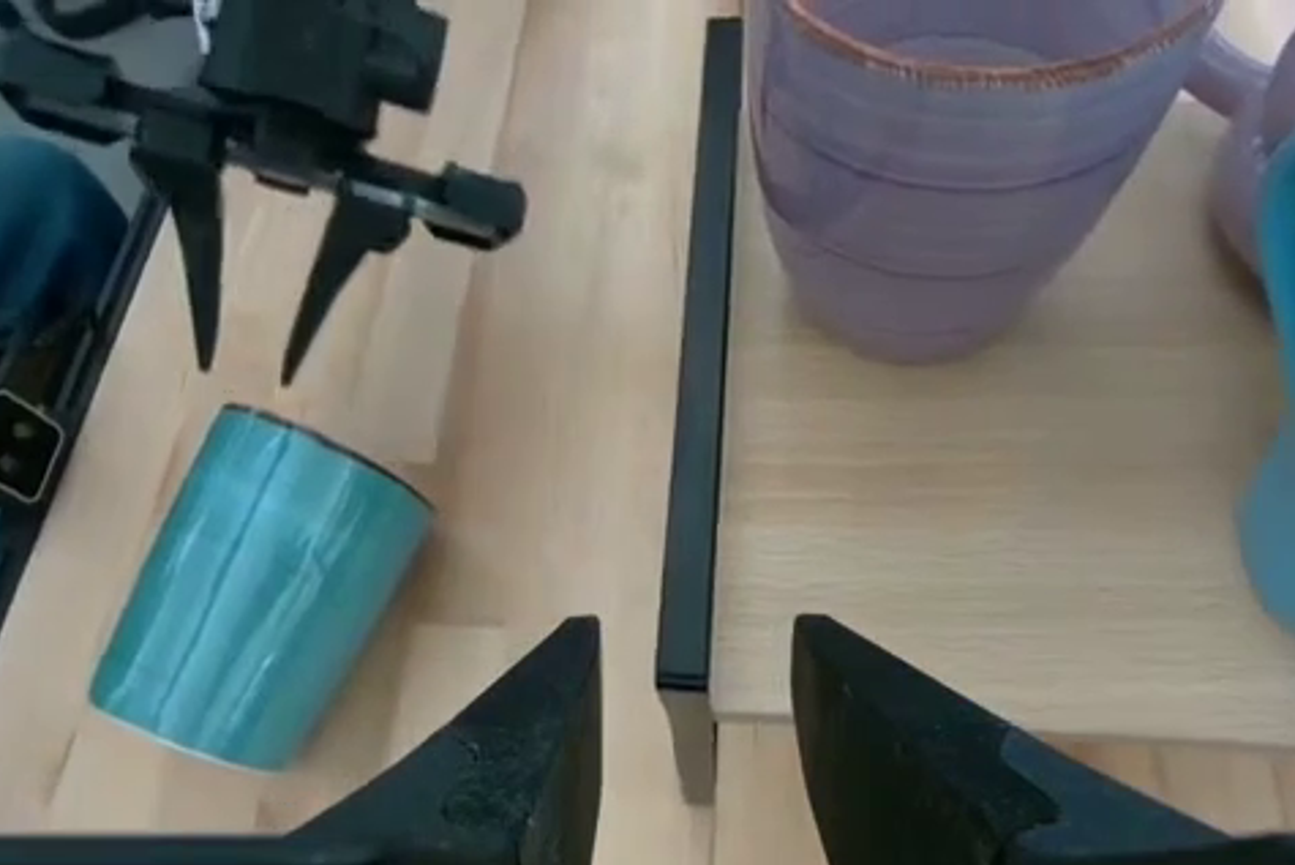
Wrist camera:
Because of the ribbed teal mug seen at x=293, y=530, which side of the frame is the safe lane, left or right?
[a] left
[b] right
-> [b]
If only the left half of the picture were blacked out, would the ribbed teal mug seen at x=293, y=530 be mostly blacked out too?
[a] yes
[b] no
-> [a]
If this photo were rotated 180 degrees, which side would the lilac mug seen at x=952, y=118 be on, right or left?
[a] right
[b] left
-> [b]
